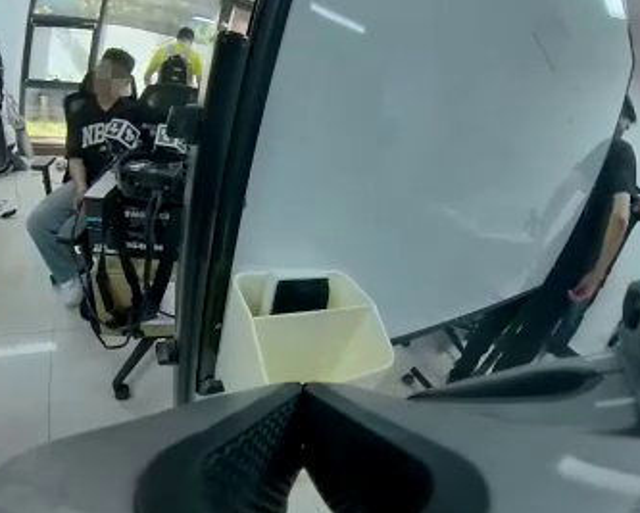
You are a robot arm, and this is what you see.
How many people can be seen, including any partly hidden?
Three
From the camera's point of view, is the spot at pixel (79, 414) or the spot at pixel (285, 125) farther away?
The spot at pixel (79, 414)
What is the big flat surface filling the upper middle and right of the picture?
A whiteboard
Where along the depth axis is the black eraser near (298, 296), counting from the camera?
Approximately 0.251 m
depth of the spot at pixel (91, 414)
Approximately 0.838 m
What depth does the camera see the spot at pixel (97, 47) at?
Approximately 2.294 m
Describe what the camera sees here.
The view looks over dark gripper jaws toward a large glossy white board with a pale yellow holder at its lower left. The room has a light tiled floor, with someone seated on the left beside a cluster of black equipment and another person partly visible at the right edge. Windows let in daylight at the upper left.
